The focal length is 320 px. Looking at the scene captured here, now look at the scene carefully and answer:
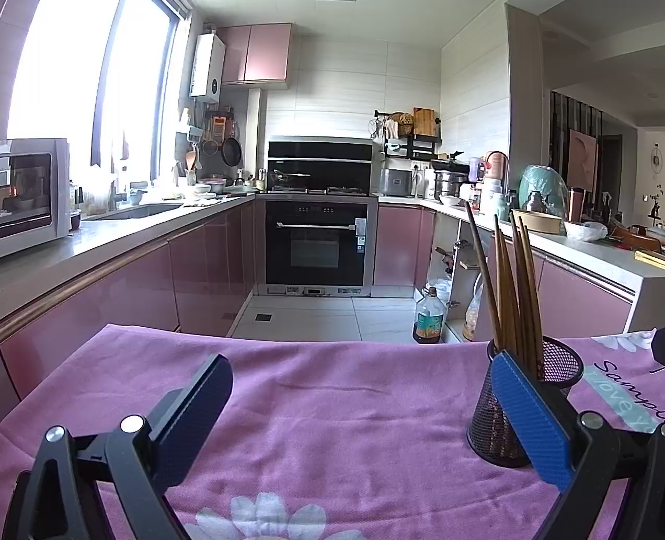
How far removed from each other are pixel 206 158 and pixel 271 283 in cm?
118.2

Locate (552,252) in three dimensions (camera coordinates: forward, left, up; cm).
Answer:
(85.1, -69.6, 5.4)

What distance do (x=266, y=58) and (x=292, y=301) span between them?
2006 millimetres

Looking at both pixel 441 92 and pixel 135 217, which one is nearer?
pixel 135 217

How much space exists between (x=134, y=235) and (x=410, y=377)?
74.8cm

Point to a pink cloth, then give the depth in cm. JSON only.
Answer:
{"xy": [349, 417], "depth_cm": 28.8}

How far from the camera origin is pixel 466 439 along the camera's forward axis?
0.25 metres

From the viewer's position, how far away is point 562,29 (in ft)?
4.74

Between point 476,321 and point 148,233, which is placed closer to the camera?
point 148,233

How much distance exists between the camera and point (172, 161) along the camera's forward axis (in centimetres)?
196.8

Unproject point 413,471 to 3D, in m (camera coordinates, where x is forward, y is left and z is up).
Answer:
(0.221, -0.062, -0.166)

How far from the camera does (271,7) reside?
182.2 cm

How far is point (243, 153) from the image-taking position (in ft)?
8.72

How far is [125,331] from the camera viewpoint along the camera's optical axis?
38.2 centimetres

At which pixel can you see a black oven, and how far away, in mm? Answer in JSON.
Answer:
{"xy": [320, 250], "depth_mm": 2409}

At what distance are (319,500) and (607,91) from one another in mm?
4173

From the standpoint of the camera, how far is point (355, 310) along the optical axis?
7.547 ft

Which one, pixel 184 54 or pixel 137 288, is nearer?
pixel 137 288

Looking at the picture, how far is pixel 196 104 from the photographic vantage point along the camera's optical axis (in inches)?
83.06

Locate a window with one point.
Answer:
(93,61)

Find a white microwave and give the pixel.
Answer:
(20, 197)
